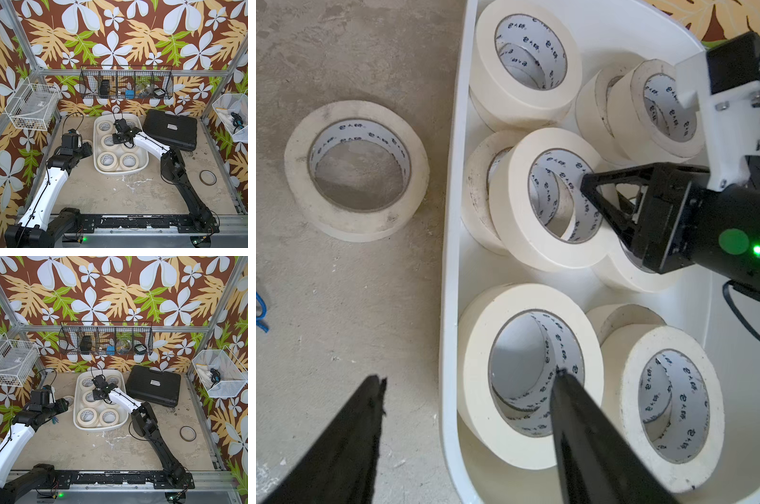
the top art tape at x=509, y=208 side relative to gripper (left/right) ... right
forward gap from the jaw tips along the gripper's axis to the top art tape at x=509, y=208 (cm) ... 16
